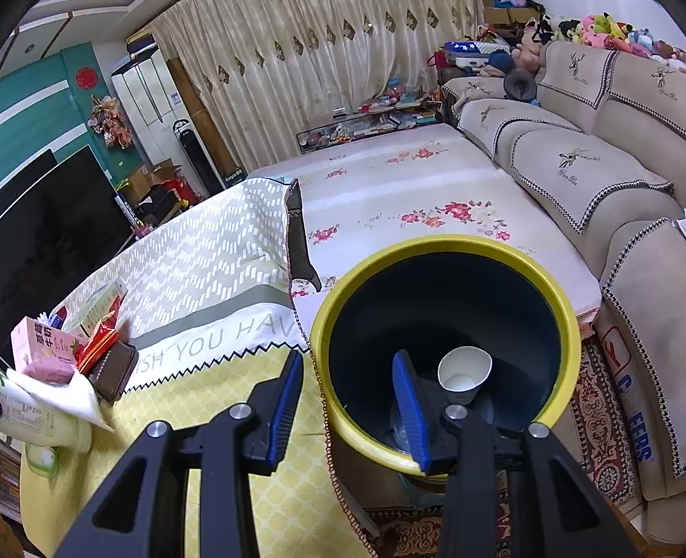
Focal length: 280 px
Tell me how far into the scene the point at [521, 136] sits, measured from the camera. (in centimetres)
94.6

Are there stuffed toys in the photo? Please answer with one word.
Yes

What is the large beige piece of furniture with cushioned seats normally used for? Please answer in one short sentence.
It is normally used for sitting on.

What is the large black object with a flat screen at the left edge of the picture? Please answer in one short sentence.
It is a television.

